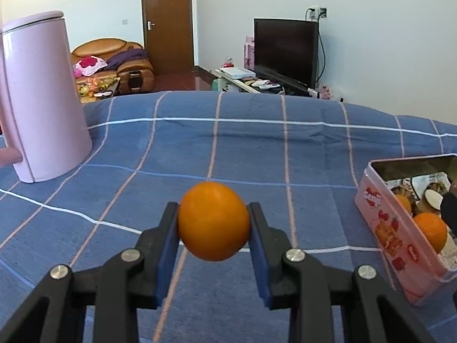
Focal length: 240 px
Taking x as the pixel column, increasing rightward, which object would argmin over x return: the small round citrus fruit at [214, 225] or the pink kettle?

the pink kettle

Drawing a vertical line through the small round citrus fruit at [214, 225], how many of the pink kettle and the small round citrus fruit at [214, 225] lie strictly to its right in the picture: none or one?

none

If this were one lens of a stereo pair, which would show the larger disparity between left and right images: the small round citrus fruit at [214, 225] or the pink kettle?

the small round citrus fruit

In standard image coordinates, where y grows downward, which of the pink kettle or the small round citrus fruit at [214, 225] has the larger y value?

the small round citrus fruit

